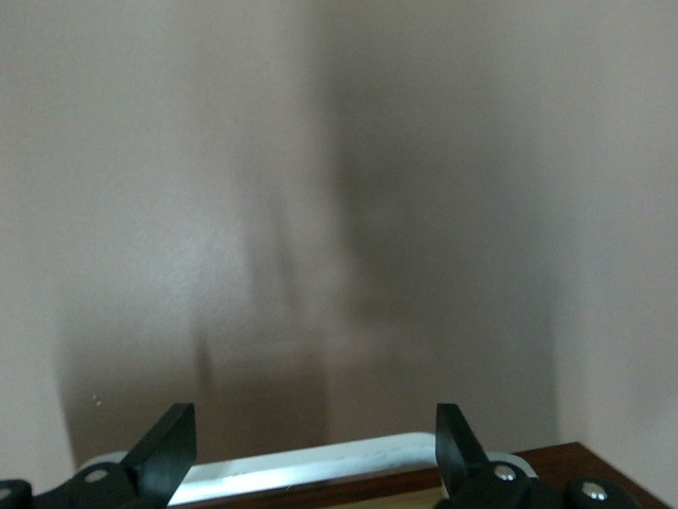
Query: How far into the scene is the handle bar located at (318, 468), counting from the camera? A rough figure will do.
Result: 17 centimeters.
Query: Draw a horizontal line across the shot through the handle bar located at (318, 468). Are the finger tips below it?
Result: No.
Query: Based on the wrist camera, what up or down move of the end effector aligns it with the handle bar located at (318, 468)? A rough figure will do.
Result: 2 centimeters down.
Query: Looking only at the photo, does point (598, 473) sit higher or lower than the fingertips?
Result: Lower.
